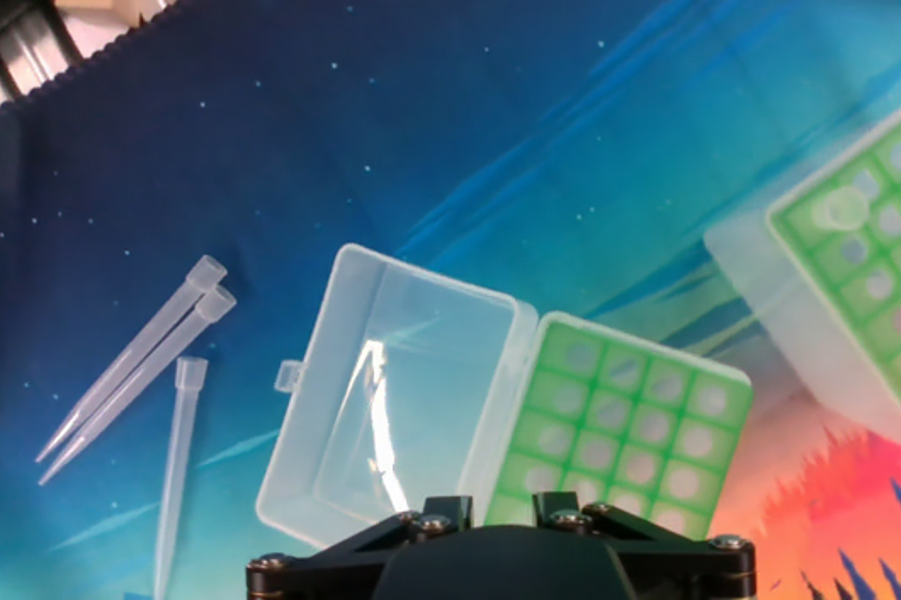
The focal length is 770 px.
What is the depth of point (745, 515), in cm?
43.2
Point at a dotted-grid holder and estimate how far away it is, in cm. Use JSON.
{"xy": [631, 418], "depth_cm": 29.9}
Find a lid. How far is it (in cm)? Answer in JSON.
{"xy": [420, 344], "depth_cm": 43.0}
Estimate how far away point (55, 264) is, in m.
0.432
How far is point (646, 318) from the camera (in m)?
0.430
